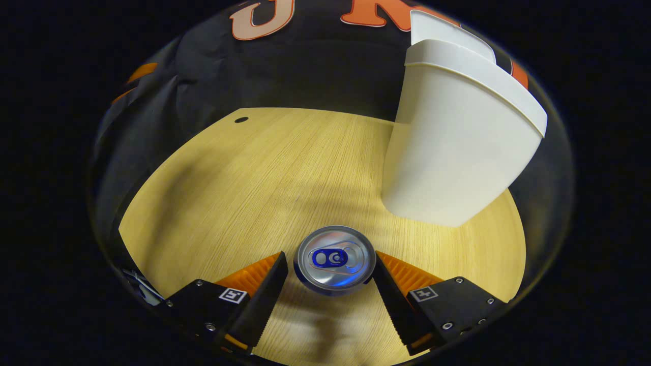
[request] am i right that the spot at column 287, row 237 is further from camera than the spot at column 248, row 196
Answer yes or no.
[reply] no
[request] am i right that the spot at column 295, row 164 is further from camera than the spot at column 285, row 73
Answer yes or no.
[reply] no
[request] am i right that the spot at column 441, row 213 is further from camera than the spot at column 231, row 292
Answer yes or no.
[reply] yes
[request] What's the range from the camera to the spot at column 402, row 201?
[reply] around 0.217 m
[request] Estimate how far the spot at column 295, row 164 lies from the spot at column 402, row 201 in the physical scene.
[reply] around 0.208 m
